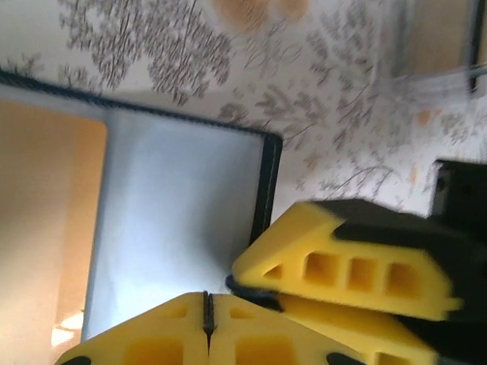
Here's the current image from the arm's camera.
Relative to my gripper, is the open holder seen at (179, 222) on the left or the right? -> left
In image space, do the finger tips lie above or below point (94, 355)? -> above
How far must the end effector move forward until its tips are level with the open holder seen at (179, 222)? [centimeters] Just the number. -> 7
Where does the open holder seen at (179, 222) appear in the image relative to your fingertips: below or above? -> above
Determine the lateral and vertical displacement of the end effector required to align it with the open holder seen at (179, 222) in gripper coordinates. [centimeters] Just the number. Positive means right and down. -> -1, 2
